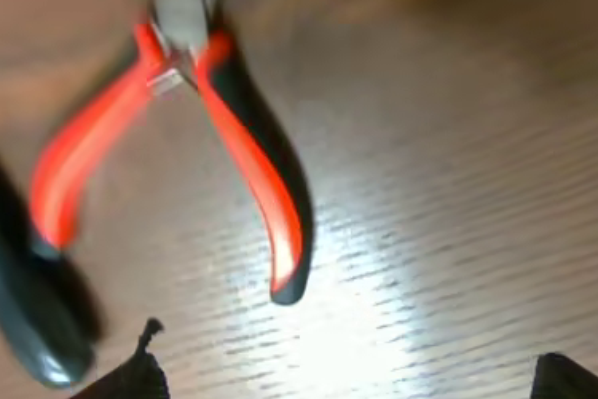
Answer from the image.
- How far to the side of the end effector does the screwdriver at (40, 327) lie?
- left 97mm
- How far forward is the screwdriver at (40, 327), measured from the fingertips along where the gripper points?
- 60mm
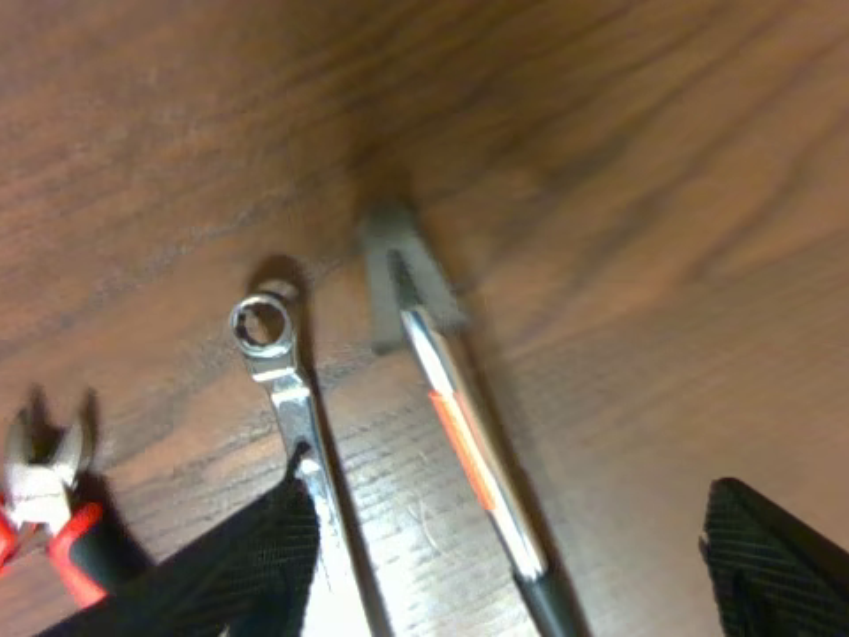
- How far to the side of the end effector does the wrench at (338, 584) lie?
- left 49mm
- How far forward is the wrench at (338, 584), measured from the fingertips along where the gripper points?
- 46mm
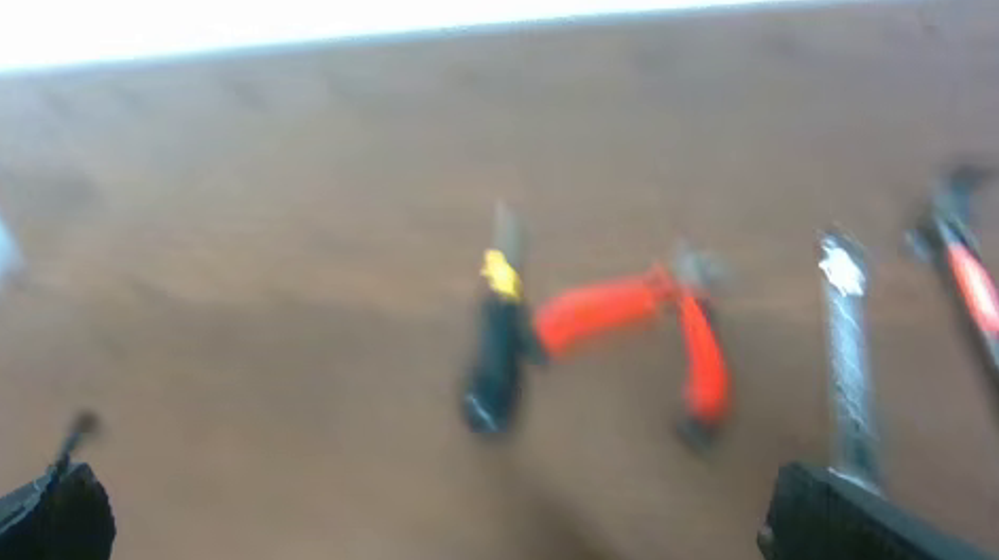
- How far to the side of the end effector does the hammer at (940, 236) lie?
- right 243mm
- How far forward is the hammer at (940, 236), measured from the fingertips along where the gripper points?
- 236mm
